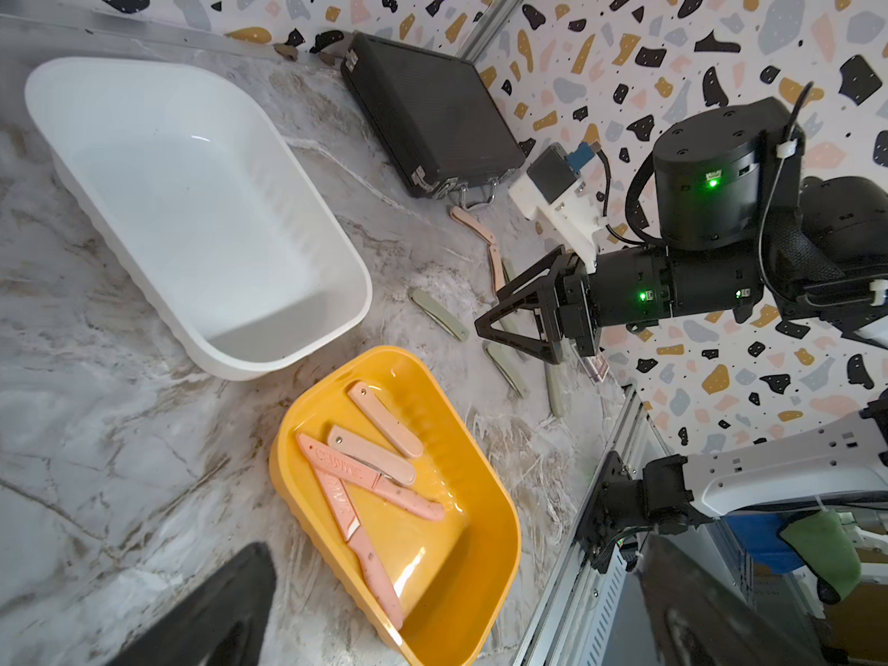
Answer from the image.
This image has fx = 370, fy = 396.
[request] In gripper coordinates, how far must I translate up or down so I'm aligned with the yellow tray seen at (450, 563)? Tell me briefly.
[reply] The gripper should go 26.4 cm down.
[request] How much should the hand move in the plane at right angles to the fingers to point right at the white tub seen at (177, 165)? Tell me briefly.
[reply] That's 25.1 cm left and 7.3 cm up.
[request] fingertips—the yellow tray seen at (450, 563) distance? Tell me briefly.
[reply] About 32.1 cm straight-line.
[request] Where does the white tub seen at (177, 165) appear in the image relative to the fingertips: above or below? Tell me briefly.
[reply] In the image, the white tub seen at (177, 165) is above the fingertips.
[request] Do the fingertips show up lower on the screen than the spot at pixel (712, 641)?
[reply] No.
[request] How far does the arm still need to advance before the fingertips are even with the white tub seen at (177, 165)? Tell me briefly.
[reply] 30.5 cm forward.
